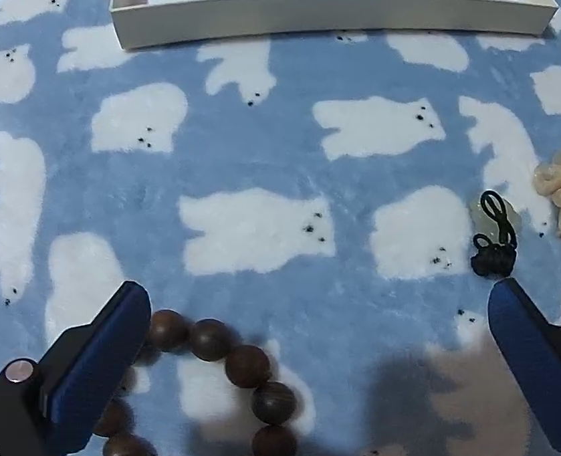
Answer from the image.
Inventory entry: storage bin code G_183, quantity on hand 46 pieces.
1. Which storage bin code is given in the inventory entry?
The storage bin code is G_183.
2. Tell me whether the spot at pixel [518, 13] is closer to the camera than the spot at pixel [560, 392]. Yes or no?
No.
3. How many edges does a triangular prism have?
Nine edges
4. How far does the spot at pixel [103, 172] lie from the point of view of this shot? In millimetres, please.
~207 mm.
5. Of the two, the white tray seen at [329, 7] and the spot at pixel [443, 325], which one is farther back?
The white tray seen at [329, 7].
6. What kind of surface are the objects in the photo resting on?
A blue fabric with white bears
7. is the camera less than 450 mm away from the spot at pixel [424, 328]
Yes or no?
Yes.
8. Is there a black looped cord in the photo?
Yes, on the right side
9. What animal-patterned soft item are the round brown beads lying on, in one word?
Blanket
